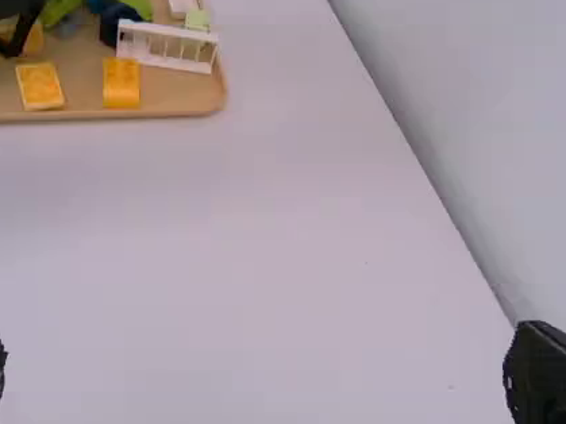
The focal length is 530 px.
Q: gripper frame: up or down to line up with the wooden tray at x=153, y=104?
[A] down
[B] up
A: [A] down
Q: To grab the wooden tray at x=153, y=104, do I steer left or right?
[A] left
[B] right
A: [A] left
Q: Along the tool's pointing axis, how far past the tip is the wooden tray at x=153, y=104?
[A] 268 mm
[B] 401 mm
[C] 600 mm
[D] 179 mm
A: [B] 401 mm
